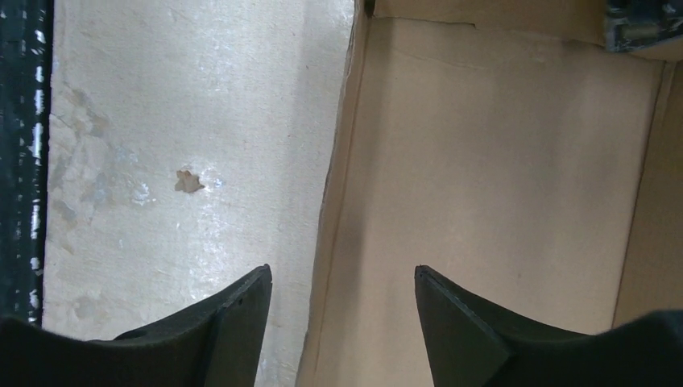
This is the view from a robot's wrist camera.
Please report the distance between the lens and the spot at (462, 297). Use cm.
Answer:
9.9 cm.
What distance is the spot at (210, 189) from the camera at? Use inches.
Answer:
7.9 in.
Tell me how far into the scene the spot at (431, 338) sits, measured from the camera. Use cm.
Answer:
12.5 cm.
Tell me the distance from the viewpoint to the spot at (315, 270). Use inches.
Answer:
8.1 in.
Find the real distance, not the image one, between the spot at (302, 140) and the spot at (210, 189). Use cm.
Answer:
6.0 cm.
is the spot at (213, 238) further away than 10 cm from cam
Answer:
Yes.
